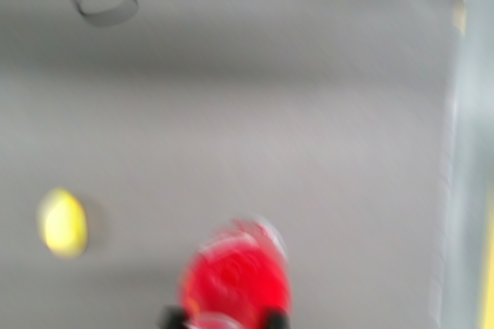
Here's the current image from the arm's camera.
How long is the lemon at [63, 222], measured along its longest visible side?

9.1 cm

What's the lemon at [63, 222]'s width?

5.8 cm

